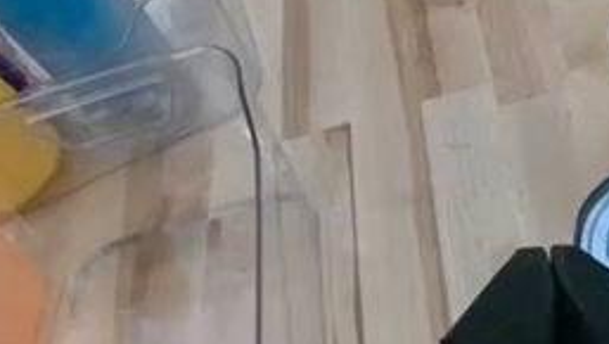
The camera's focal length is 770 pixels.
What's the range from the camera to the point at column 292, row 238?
The z-distance from the camera to the point at column 292, row 238 is 0.43 m.
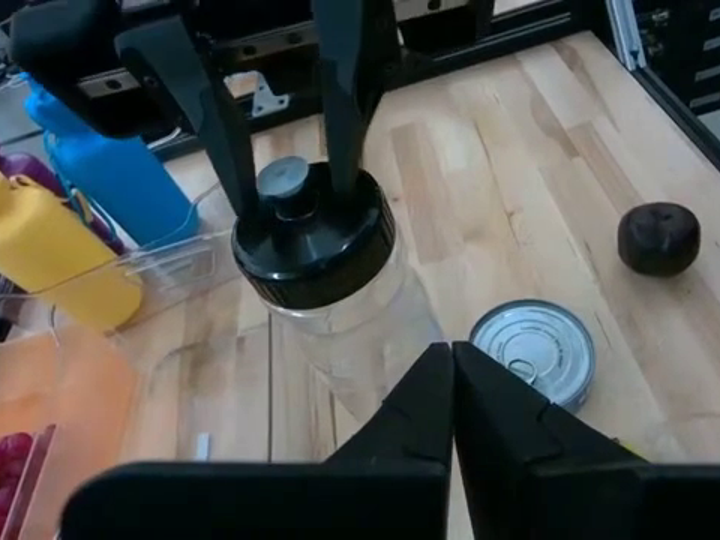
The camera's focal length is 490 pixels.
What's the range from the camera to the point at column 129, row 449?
The z-distance from the camera to the point at column 129, row 449 is 0.41 m.
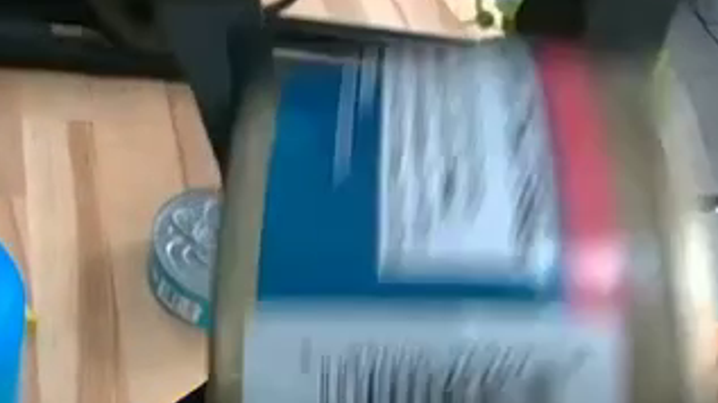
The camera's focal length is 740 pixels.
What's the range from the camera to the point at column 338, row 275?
The z-distance from the camera to the point at column 338, row 275 is 0.07 m.
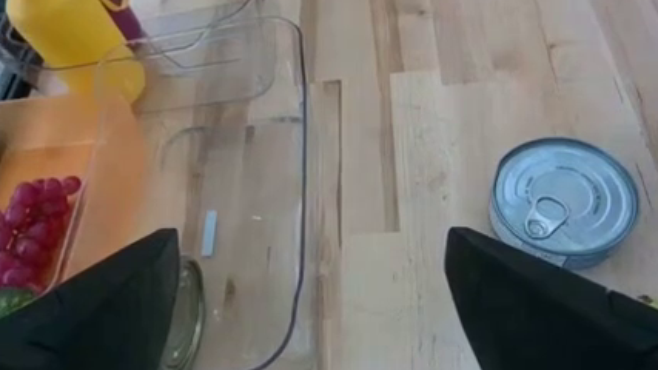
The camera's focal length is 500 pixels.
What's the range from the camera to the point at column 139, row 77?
The z-distance from the camera to the point at column 139, row 77 is 0.46 m.
